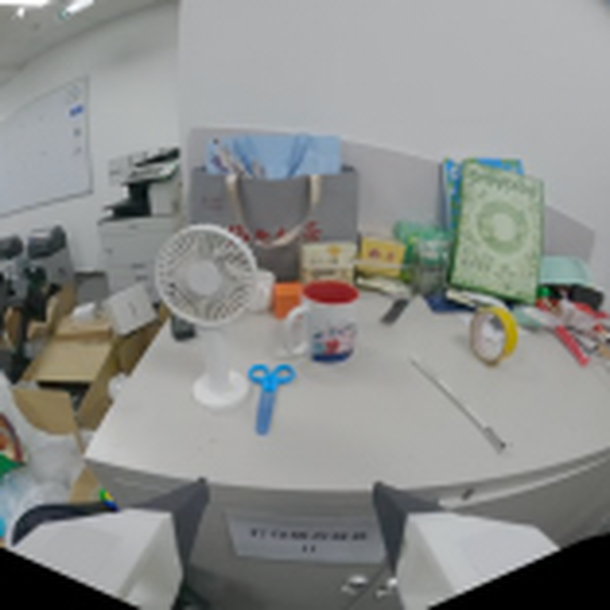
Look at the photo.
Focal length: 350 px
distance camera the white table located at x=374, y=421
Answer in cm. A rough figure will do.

The depth is 38 cm.

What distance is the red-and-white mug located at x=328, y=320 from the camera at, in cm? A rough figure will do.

It's about 45 cm away.

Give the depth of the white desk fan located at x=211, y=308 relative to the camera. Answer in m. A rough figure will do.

Its depth is about 0.36 m.

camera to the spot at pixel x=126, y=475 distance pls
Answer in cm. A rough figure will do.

The spot at pixel x=126, y=475 sits about 31 cm away.

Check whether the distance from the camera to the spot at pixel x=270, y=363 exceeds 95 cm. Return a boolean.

false

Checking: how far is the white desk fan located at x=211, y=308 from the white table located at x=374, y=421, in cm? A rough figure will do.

23 cm or so.

